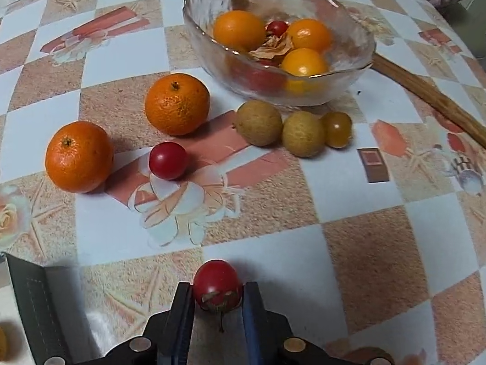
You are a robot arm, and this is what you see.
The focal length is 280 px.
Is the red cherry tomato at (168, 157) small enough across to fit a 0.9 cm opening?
nope

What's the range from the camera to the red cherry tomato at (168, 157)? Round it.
Looks like 14 cm.

